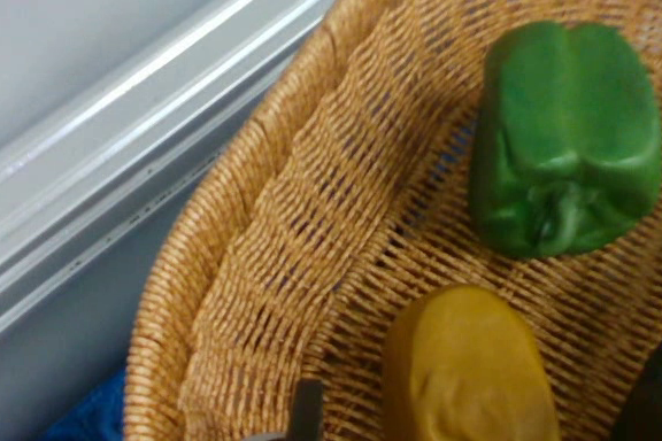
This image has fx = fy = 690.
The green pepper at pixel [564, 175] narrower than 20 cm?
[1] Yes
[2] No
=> [1]
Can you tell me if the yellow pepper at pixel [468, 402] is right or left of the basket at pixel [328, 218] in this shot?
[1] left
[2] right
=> [2]
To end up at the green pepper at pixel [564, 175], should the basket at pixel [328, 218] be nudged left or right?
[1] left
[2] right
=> [2]
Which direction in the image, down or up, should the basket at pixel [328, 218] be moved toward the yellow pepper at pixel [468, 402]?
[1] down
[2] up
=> [1]
